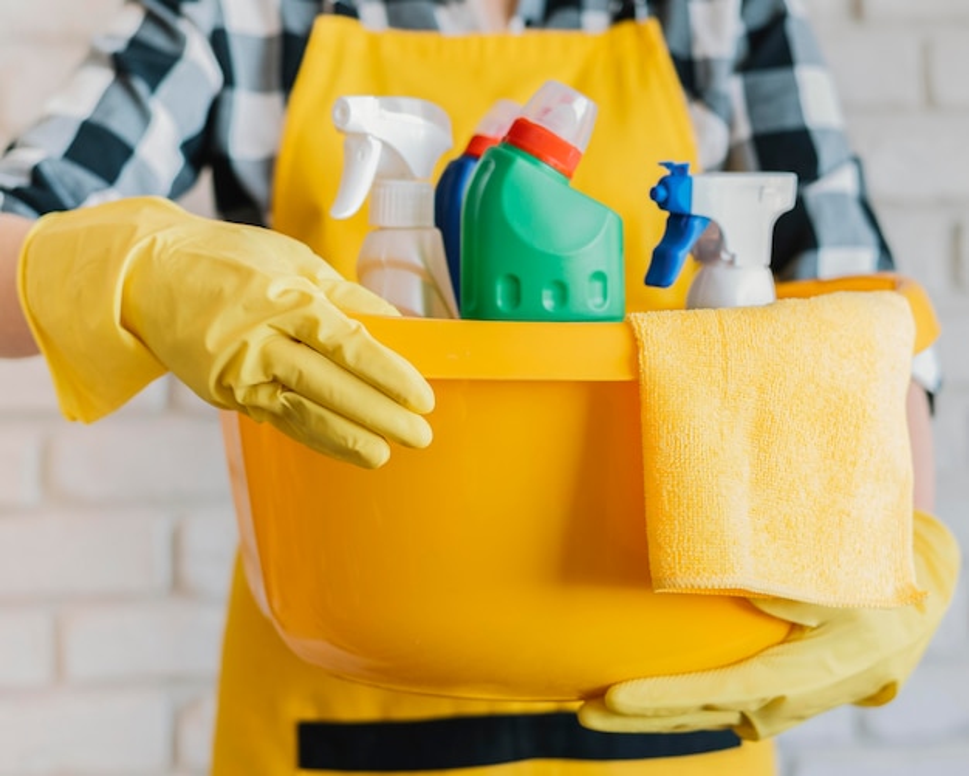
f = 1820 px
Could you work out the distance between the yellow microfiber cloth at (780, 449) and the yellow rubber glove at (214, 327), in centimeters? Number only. 36.5
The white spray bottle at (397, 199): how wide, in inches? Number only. 2.9
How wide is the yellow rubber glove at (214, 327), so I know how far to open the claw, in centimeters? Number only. 11.0
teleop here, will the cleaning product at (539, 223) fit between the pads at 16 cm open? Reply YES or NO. YES
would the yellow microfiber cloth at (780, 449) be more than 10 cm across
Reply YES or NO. YES
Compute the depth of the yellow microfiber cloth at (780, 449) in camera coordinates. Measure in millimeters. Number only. 1150
